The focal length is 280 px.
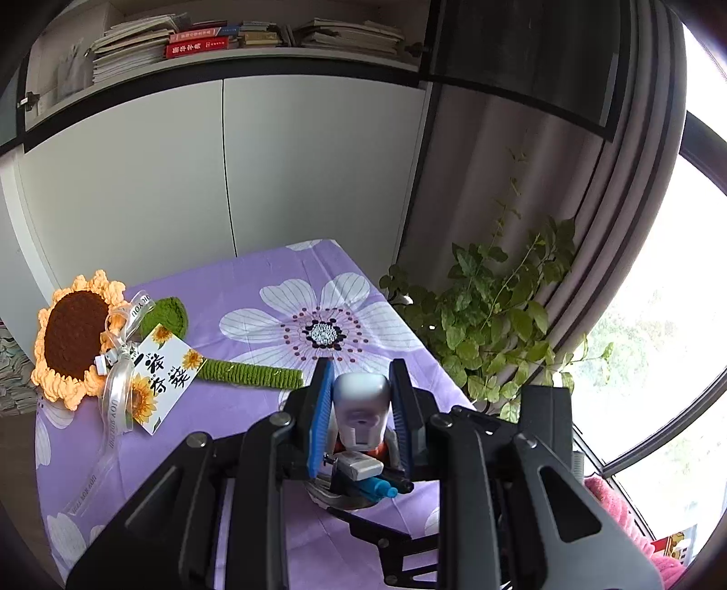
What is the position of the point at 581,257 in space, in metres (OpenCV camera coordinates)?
(0.482, -0.087, 0.479)

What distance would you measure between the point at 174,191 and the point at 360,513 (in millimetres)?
633

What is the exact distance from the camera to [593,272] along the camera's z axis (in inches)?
18.08

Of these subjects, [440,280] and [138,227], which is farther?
[440,280]

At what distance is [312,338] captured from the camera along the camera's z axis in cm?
33.9

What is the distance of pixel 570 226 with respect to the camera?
0.483 m

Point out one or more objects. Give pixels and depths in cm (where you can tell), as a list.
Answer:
- crochet sunflower [73,336]
- leafy plant [491,318]: 56.7 cm

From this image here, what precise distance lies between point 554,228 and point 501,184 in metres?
0.178

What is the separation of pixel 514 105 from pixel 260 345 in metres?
0.719

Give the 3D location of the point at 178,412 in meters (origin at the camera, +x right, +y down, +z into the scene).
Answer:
(-0.200, 0.124, 0.232)

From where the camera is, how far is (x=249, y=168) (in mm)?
528

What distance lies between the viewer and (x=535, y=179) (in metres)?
0.510

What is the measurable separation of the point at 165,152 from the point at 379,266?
75.2cm

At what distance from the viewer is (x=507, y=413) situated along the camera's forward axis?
0.472 metres

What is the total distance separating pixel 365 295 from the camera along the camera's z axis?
40.5 centimetres

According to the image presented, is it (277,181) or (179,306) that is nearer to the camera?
(179,306)

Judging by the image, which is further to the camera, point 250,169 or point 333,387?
point 250,169

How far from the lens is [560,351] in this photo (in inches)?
22.56
